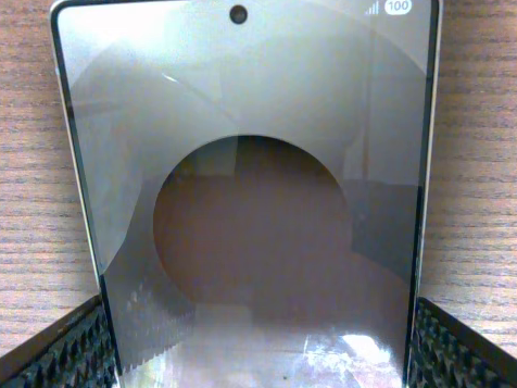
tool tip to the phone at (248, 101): 5.7 centimeters.
